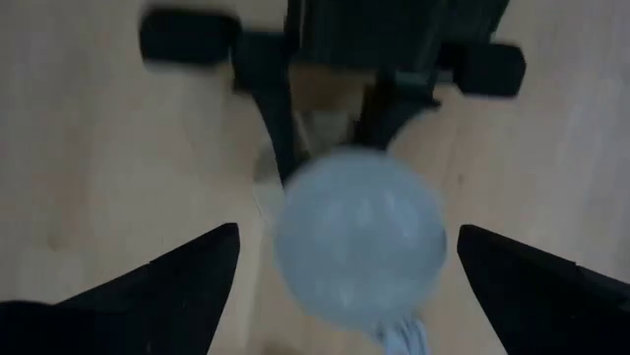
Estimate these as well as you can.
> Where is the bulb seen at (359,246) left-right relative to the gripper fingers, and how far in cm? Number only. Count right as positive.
0.4
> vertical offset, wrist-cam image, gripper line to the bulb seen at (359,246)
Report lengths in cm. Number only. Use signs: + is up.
-0.5
